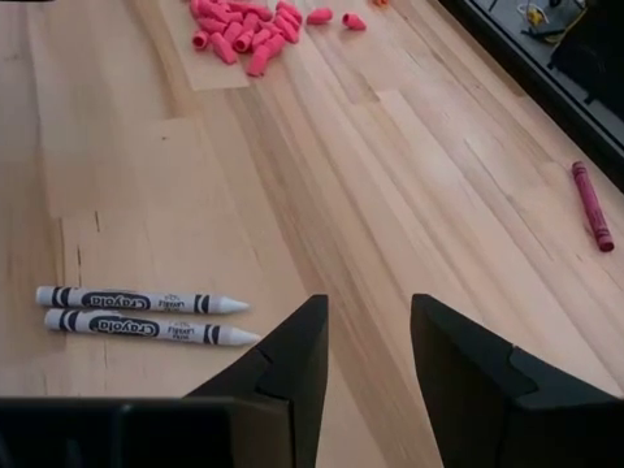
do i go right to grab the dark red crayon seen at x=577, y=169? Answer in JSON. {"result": true}
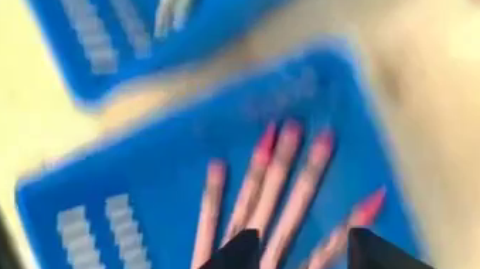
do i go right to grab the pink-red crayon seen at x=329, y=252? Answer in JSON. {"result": true}
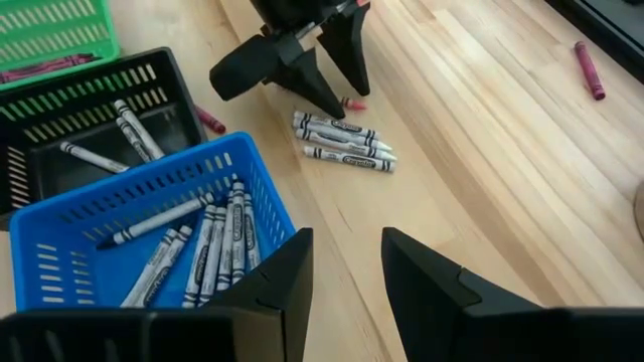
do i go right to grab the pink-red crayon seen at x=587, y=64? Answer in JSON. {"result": true}
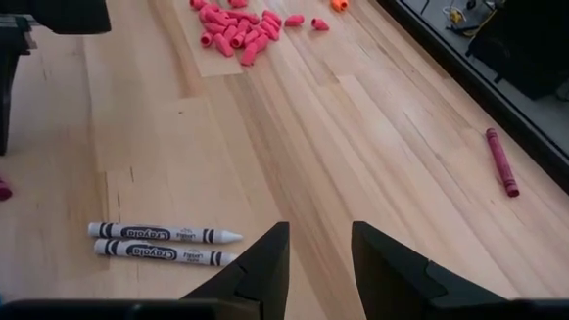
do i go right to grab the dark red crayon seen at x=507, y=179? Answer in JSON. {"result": true}
